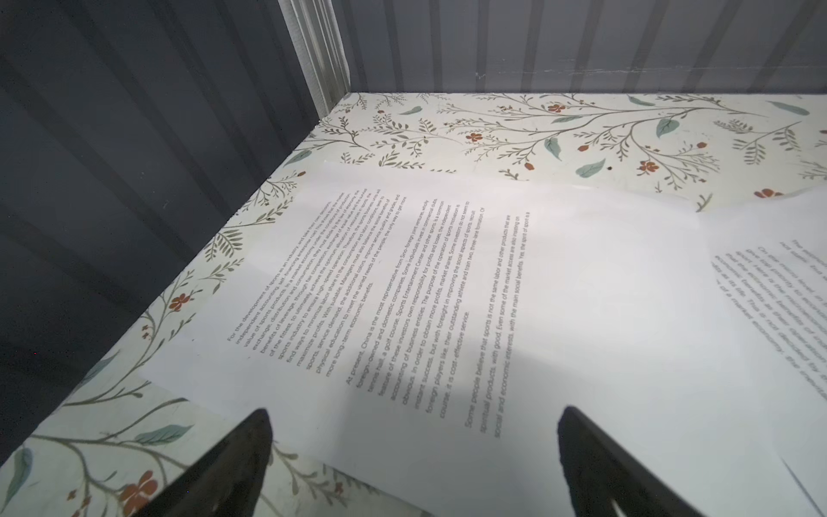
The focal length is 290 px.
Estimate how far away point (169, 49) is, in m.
0.241
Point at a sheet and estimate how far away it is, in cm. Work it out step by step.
Location: (437, 307)
Endpoints: (192, 322), (743, 371)
Size in the image = sqrt((743 - 192)^2 + (371 - 322)^2) = 553 px
Physical size ≈ 30.2 cm
Distance from the camera = focal length * physical size / size in the image = 290 * 30.2 / 553 = 15.8 cm
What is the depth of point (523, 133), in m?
0.275
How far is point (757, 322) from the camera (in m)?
0.145
